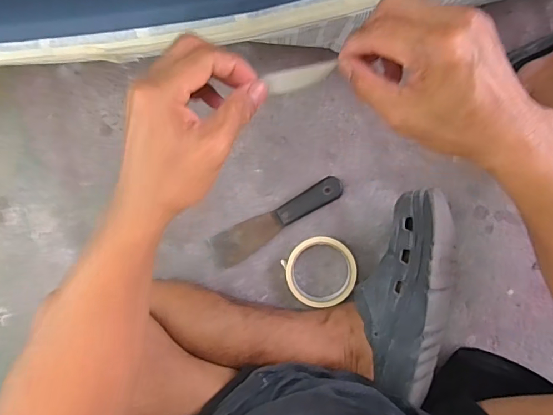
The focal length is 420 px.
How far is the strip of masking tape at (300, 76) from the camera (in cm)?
30.7
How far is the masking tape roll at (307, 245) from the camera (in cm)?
57.0
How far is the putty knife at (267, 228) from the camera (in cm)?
57.8
